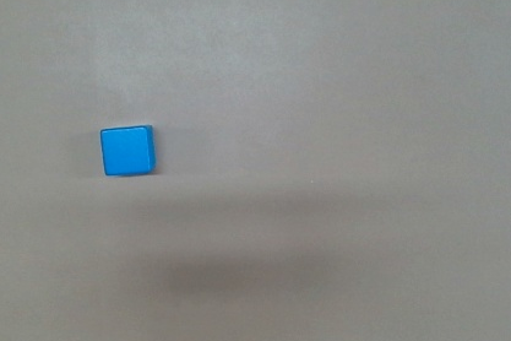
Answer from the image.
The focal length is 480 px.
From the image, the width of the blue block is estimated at 56 mm.
